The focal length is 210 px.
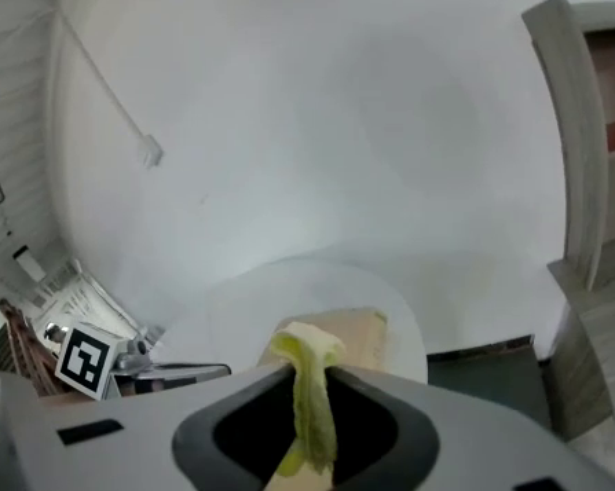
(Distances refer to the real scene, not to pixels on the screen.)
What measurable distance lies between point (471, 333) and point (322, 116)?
0.849 meters

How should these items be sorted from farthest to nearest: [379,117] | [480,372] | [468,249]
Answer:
[480,372], [468,249], [379,117]

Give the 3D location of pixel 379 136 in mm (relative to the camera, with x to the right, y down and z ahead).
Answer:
(150, -232, 401)

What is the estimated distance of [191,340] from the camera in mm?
593

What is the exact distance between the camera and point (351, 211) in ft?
1.701

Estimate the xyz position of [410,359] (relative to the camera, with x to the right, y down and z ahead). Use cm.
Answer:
(10.7, 11.7, 18.2)

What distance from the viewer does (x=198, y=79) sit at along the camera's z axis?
0.431 m

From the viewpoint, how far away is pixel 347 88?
1.203 feet

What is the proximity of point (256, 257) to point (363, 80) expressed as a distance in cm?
60.9

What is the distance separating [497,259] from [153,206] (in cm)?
123.4

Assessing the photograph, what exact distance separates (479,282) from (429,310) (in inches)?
7.24

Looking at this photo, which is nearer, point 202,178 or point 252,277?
point 202,178

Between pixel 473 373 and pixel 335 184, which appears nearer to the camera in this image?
pixel 335 184

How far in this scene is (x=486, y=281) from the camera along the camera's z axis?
48.2 centimetres

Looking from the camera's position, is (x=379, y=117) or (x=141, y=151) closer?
(x=379, y=117)

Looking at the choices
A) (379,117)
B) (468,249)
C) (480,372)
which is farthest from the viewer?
(480,372)

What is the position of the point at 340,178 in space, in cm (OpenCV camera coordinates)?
(7.8, -16.2, 48.2)

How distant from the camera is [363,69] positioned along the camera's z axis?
33.5cm

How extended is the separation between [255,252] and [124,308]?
9.051 feet

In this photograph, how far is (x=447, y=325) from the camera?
2.021 ft

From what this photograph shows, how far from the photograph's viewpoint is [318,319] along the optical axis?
0.837 ft

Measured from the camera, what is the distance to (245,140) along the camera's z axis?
50.1cm

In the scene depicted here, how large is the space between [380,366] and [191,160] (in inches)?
27.95
